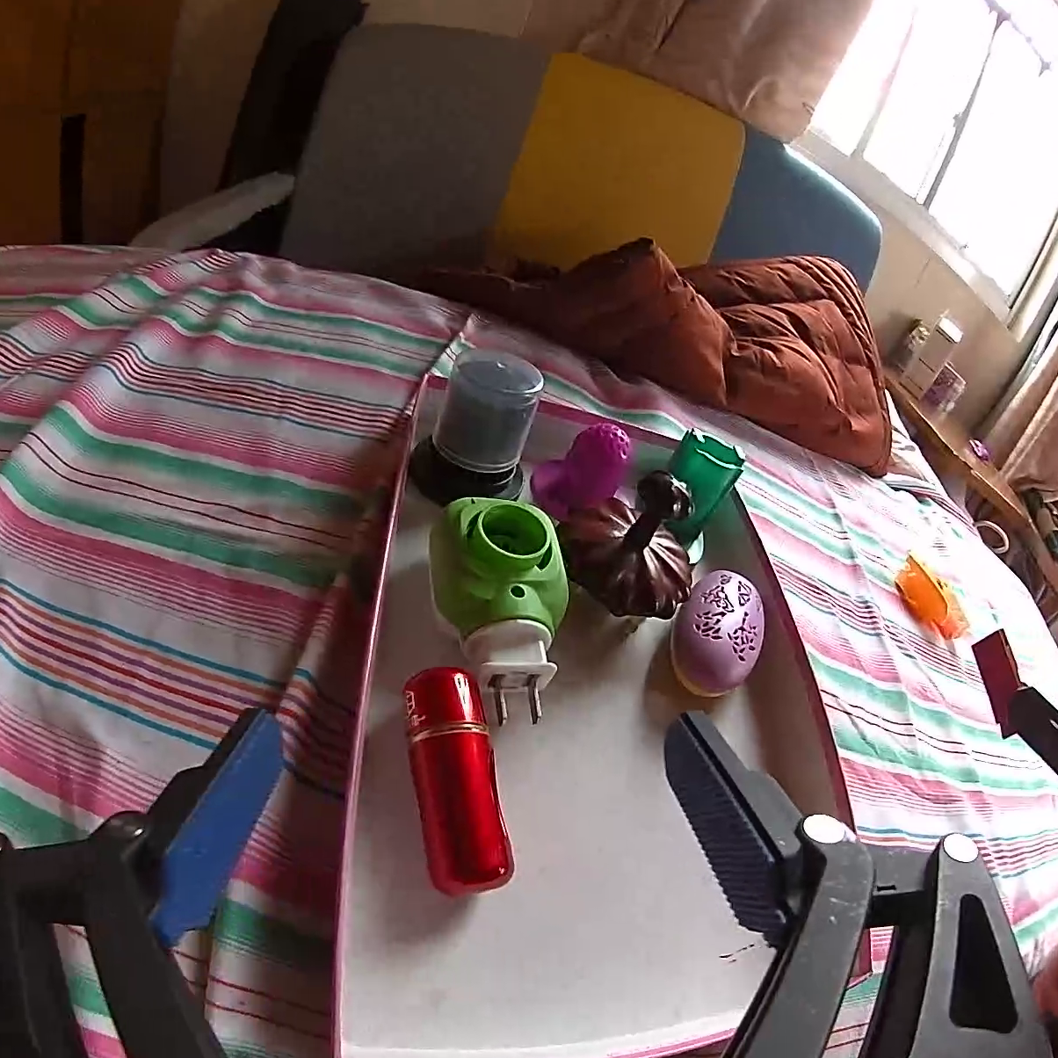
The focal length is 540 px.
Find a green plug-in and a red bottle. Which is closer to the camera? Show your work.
Green plug-in: at (499, 575), depth ≈ 18.9 cm
Red bottle: at (457, 777), depth ≈ 14.9 cm
Depths: 14.9 < 18.9
Closer: red bottle
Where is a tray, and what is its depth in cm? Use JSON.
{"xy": [565, 988], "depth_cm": 13.1}
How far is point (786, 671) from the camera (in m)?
0.220
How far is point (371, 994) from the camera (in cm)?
11.9
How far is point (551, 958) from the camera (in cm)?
13.7
